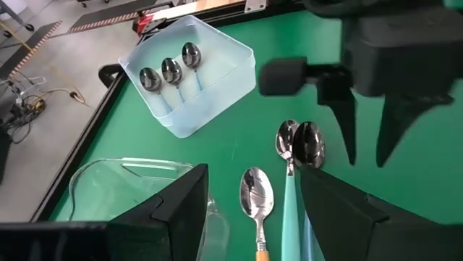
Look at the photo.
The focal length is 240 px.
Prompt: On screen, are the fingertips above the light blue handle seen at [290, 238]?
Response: Yes.

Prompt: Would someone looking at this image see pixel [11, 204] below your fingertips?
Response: Yes.

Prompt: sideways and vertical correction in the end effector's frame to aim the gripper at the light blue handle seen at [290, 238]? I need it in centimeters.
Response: Right by 5.0 cm, down by 13.5 cm.

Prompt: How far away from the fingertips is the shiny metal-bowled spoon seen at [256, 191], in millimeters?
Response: 184 mm.

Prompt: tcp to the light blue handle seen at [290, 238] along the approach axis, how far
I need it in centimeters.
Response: 9.9 cm.

